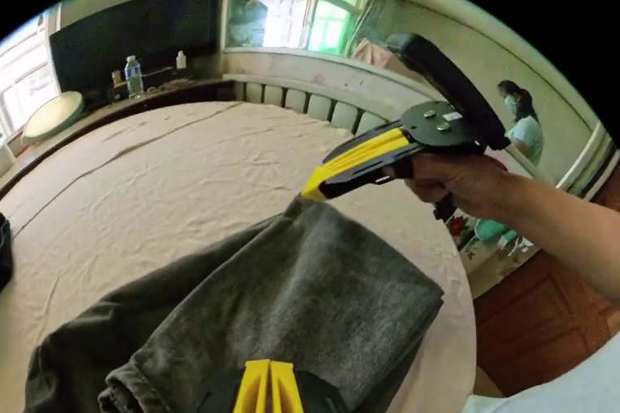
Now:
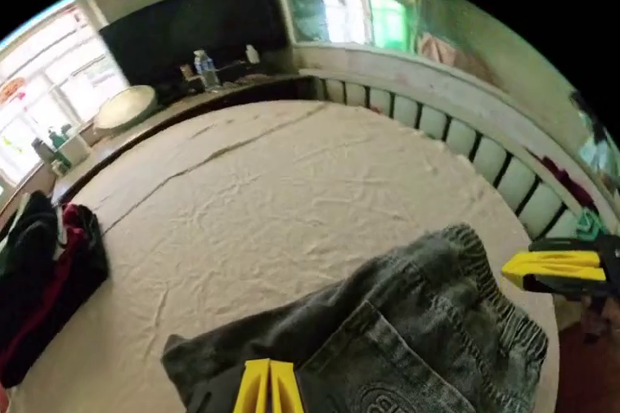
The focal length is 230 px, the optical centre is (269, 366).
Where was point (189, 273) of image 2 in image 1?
[78, 259]
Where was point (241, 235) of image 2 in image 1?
[128, 219]
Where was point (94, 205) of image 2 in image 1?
[9, 212]
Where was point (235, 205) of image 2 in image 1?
[128, 195]
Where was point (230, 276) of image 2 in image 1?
[113, 256]
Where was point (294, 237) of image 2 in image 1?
[176, 214]
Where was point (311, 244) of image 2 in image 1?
[191, 217]
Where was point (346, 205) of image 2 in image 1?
[231, 182]
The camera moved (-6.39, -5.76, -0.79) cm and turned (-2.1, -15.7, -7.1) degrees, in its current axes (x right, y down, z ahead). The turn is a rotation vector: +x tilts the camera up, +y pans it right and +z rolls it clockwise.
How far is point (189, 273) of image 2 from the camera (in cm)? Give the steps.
Match in image 1: (78, 259)
Lens distortion: too large to triangulate
Depth by eye ≈ 30.8 cm
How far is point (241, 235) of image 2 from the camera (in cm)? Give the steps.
Match in image 1: (128, 219)
Lens distortion: too large to triangulate
Depth by eye ≈ 31.3 cm
